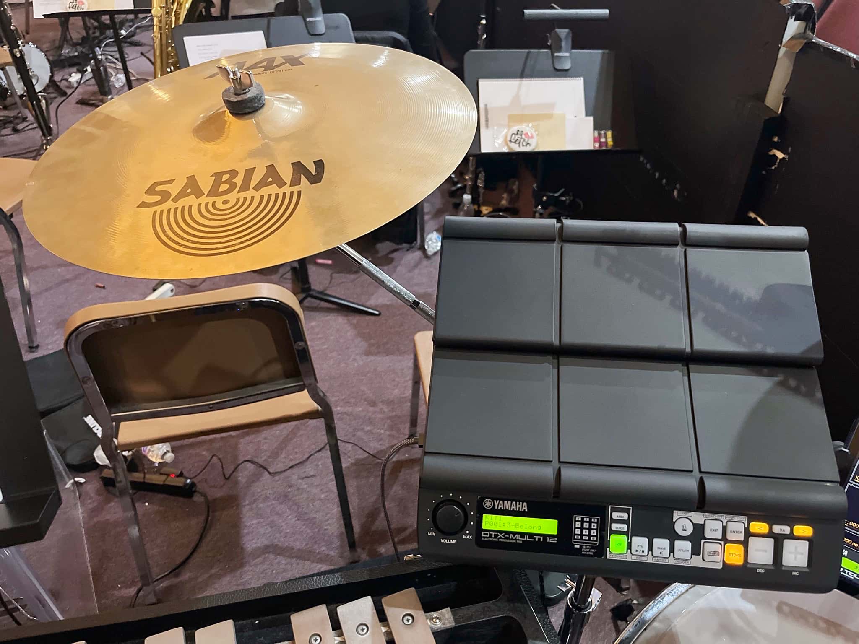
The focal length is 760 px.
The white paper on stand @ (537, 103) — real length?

Approximately 0.32 metres

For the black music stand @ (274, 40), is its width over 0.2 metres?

Yes

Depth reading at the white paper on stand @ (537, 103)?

Approximately 2.13 metres

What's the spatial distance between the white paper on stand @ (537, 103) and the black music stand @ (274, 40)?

Approximately 0.77 metres

